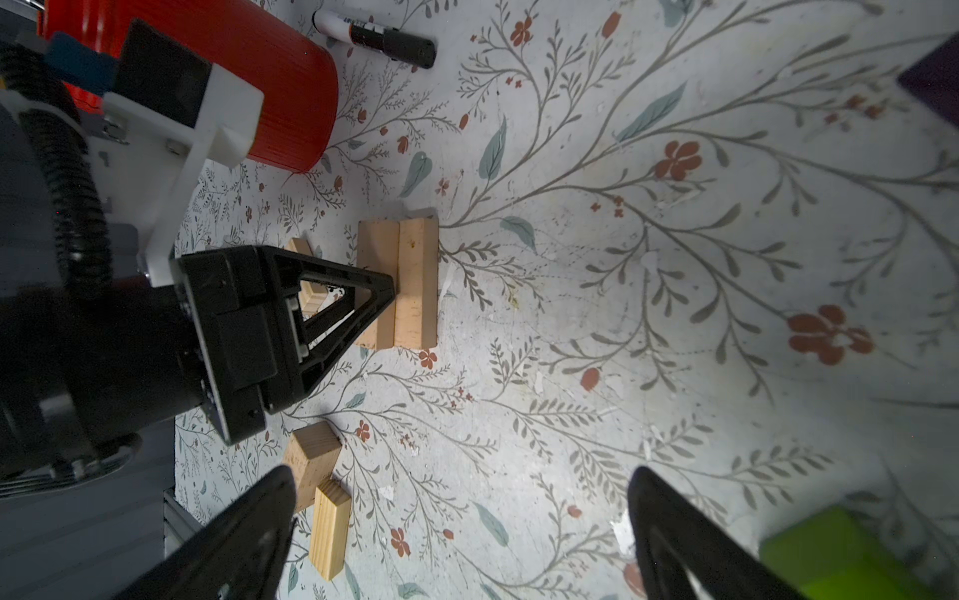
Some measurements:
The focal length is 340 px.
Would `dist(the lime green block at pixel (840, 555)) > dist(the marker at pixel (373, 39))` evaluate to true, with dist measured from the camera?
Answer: no
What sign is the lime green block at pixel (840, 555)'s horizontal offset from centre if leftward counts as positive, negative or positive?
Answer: negative
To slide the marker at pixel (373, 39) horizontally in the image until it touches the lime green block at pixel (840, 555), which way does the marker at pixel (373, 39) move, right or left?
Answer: right
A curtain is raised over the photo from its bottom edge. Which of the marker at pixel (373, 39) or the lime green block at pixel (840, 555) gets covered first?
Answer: the lime green block
